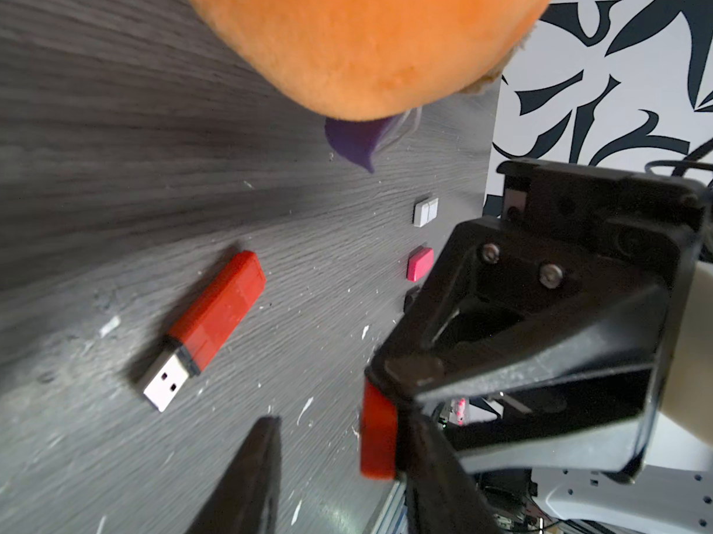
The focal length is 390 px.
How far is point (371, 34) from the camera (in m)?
0.076
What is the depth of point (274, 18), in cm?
7.6
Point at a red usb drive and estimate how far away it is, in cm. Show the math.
Location: (207, 324)
Edges: (183, 314), (222, 344)
Apparent span = √((222 - 183)² + (344 - 314)²) = 49 px
Physical span ≈ 1.7 cm
Depth = focal length × physical span / apparent span = 390 × 1.7 / 49 = 13.5 cm
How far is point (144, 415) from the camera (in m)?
0.116
